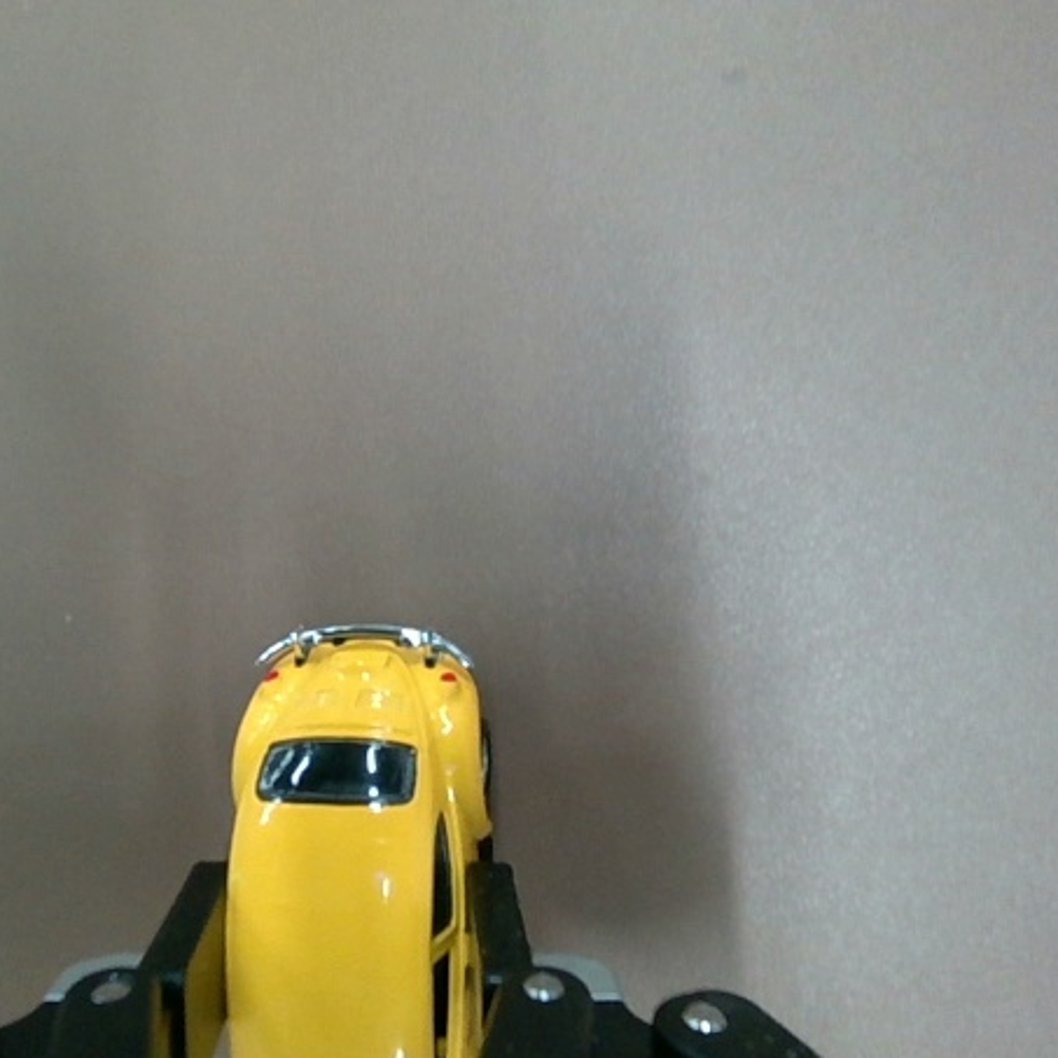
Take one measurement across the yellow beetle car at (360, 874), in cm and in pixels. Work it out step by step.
Actual size ≈ 3.6 cm
Endpoints: (231, 869), (464, 878)
Size in pixels = √((464 - 231)² + (878 - 869)²) = 233 px
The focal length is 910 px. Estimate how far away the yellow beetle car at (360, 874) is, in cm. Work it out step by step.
Depth = focal length · actual size / size in pixels = 910 · 3.6 / 233 = 14.1 cm
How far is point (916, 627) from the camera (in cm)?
15.9
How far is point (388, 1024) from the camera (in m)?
0.13
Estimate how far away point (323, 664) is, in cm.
14.9
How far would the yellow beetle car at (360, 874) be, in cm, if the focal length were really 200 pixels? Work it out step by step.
Depth = focal length · actual size / size in pixels = 200 · 3.6 / 233 = 3.1 cm
